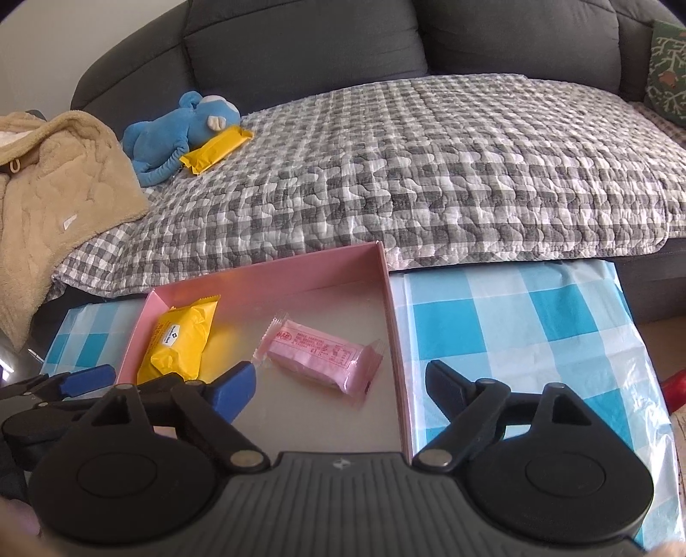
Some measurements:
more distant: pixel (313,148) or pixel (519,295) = pixel (313,148)
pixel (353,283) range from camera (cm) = 30
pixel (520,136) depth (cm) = 30
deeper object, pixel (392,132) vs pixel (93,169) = pixel (93,169)
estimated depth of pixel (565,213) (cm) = 25
